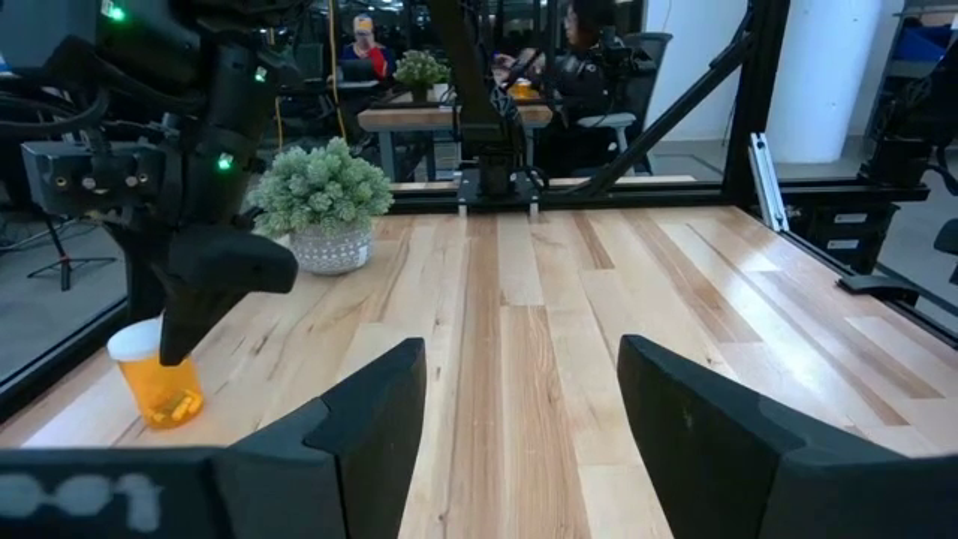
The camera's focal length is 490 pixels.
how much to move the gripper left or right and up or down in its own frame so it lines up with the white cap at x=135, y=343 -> 242 millimetres left / 97 millimetres down
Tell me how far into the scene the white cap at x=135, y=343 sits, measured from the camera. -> around 320 millimetres
